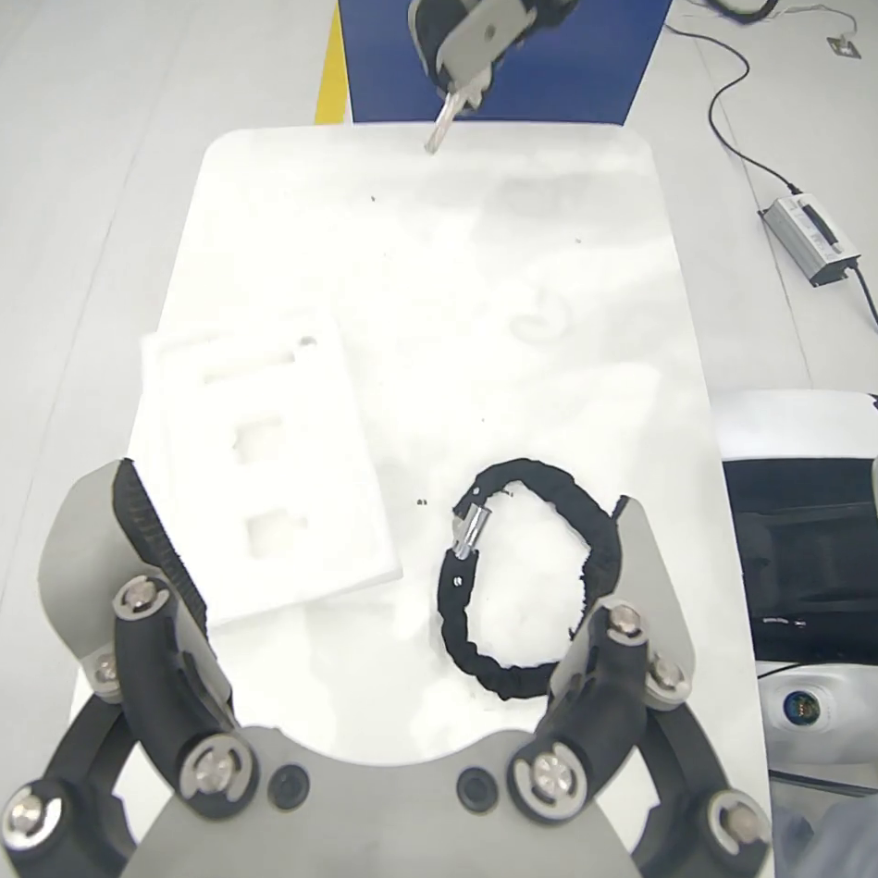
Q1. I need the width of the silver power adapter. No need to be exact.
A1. About 6 inches, judging by the image.

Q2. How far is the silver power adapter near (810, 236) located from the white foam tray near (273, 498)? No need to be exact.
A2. Estimated: 65 inches.

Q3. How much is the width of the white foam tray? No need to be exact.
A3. Probably around 7 inches.

